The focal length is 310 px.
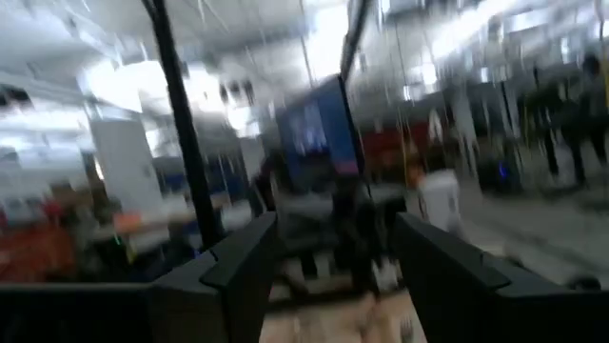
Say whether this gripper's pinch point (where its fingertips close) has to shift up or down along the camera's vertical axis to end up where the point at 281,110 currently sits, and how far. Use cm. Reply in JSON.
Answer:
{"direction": "up", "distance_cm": 36.1}

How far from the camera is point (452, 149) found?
487.2cm

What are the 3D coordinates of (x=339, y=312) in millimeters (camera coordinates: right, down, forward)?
(72, 331, 730)

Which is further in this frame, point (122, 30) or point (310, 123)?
point (122, 30)

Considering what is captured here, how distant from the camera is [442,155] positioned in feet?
16.07

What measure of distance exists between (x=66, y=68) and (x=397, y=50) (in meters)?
4.48

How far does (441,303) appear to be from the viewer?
7.6 cm

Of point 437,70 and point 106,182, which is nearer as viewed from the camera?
point 106,182

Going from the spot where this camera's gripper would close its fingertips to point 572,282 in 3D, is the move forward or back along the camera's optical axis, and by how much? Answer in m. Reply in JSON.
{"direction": "forward", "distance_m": 0.474}

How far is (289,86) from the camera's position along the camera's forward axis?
4716 mm

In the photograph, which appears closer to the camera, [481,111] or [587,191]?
[587,191]

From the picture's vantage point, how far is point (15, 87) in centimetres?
339.9

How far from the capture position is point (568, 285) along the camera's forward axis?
577 millimetres

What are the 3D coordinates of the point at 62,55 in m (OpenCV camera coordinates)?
(-2.804, -1.333, 3.472)

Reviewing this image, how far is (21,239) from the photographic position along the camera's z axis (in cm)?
279.3

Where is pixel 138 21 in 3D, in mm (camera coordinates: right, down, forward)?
(-1936, -1721, 3472)

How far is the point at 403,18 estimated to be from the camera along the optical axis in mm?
4622

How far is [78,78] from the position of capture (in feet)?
12.29

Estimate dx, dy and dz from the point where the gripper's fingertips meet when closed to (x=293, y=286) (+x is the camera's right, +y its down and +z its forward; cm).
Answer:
(-4.9, 27.1, 68.0)

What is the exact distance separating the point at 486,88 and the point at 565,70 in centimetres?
93.1

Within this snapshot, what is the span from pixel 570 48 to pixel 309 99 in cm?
444.8

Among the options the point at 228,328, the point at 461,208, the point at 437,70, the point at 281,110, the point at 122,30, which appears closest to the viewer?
the point at 228,328

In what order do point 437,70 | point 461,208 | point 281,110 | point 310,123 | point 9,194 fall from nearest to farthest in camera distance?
point 310,123 → point 281,110 → point 9,194 → point 461,208 → point 437,70

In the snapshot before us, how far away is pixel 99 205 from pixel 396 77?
436.0cm

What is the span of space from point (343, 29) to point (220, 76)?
196.4cm

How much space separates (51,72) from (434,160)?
5286mm

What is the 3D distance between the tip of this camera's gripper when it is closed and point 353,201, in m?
0.57
